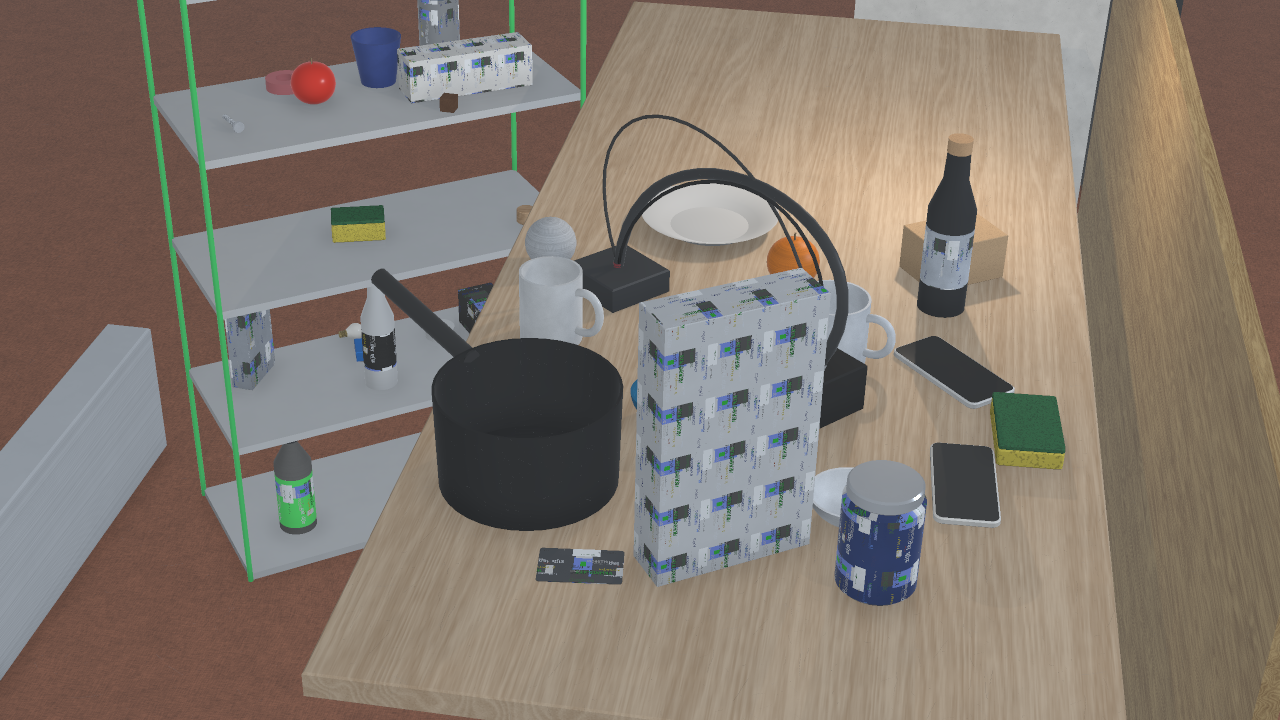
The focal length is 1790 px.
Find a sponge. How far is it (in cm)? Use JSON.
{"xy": [1027, 430], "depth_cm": 197.0}
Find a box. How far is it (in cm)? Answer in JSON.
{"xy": [728, 423], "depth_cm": 170.0}
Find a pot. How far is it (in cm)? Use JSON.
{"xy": [520, 407], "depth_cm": 198.7}
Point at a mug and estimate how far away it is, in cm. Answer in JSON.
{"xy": [555, 300], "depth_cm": 210.8}
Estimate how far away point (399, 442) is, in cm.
361.0
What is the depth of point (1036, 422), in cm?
198.4
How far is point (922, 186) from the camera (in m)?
2.561
